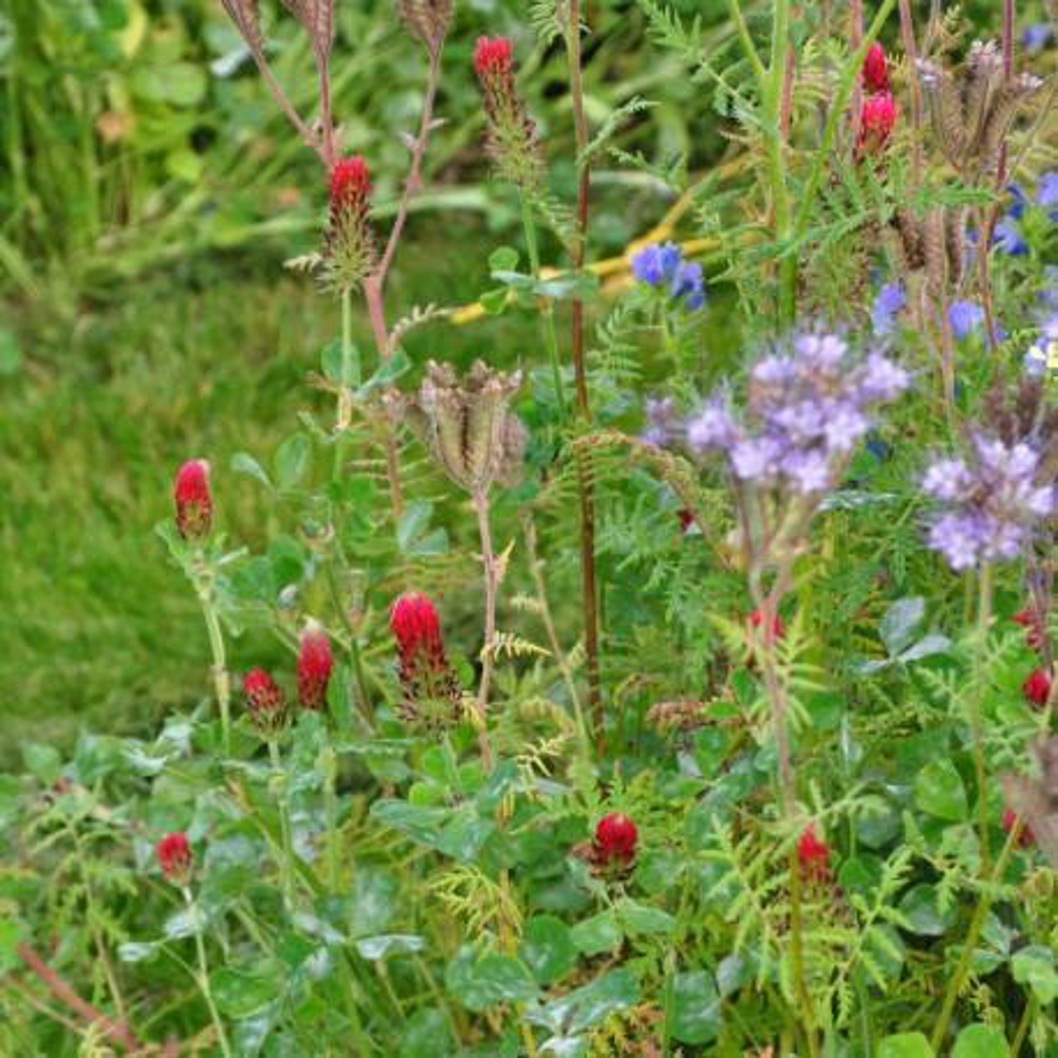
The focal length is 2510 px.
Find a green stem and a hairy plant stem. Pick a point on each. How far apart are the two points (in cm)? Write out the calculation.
Green stem: pixel (978, 712), depth ~ 64.6 cm
Hairy plant stem: pixel (338, 477), depth ~ 77.0 cm
Offset in the image plane ~ 18.5 cm
Depth offset = 77.0 - 64.6 = 12.4 cm
Straight-line distance = sqrt(offset in the image plane**2 + depth offset**2) = sqrt(18.5**2 + 12.4**2) = 22.3 cm
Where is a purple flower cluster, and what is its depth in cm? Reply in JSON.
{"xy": [798, 414], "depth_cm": 55.7}
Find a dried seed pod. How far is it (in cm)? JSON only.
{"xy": [463, 421], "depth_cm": 68.3}
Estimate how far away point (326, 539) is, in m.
0.774
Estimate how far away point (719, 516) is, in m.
0.762
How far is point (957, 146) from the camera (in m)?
0.683
